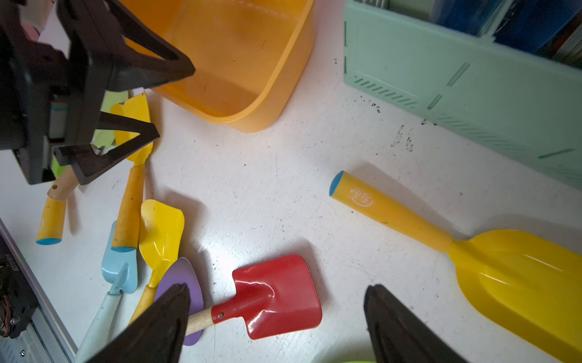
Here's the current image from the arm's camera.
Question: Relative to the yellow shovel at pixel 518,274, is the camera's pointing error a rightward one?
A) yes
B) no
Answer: B

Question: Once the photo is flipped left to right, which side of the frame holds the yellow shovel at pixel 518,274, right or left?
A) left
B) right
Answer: A

